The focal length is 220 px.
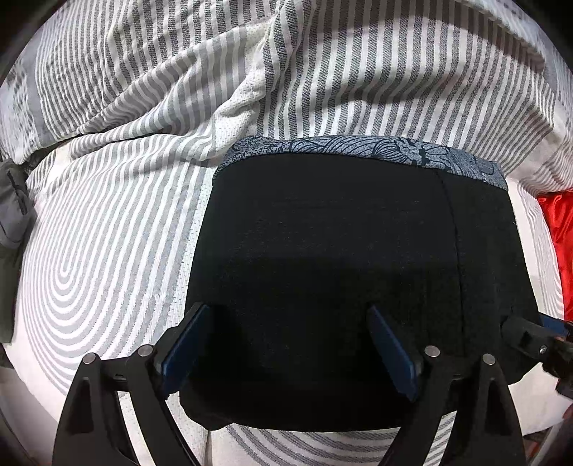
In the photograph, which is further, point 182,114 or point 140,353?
point 182,114

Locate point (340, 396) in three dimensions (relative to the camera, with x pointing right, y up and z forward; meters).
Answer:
(0.027, -0.077, 0.088)

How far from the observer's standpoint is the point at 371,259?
0.373 ft

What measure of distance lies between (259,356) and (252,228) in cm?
6.9

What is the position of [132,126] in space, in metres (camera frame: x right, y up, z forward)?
(-0.199, 0.148, 0.207)

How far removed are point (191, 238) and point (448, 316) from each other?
210 millimetres

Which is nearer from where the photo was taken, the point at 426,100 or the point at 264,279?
the point at 264,279

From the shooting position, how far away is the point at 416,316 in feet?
0.327

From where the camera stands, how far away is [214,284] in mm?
115

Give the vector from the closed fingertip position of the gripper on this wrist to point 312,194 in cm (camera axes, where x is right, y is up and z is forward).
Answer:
(1.6, 6.3, 0.2)

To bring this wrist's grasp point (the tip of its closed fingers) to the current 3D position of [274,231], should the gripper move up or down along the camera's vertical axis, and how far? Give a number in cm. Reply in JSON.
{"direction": "up", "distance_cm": 4.0}

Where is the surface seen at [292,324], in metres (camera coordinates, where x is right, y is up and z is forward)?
(0.003, -0.042, 0.104)

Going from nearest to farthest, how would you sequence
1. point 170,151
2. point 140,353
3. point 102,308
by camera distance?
point 140,353, point 102,308, point 170,151

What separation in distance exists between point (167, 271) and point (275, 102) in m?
0.201

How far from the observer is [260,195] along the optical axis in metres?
0.134

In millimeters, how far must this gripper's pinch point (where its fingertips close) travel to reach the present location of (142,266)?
142

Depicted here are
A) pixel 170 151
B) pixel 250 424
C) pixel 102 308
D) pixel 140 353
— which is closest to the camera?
pixel 140 353

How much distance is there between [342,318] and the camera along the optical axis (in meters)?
0.103

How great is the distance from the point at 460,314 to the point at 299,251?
0.107m

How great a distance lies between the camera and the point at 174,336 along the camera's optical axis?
74 millimetres

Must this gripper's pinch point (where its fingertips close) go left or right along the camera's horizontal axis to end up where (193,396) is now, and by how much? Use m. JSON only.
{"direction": "left", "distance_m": 0.050}

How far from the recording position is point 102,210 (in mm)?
180

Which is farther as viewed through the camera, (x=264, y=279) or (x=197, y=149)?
(x=197, y=149)

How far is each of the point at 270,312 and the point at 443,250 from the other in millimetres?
110

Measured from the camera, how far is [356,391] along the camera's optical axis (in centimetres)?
8.8

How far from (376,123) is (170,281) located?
259 mm

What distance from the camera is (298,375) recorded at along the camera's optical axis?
9.4 cm
